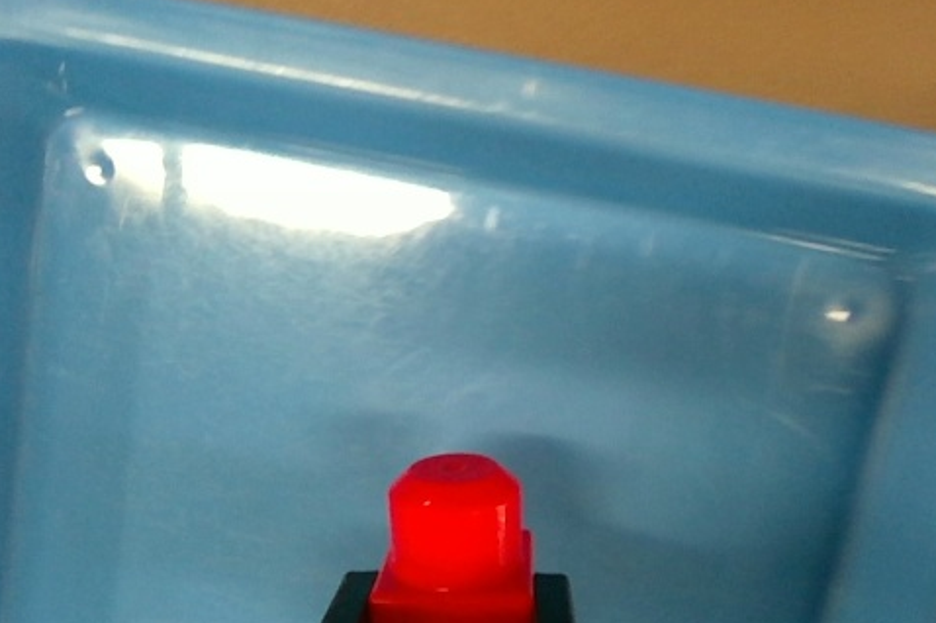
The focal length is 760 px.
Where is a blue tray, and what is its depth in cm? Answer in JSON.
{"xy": [210, 263], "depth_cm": 19.1}
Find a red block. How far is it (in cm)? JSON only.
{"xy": [453, 592], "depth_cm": 14.4}
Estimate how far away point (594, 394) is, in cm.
19.1
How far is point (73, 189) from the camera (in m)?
0.190
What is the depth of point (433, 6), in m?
0.180
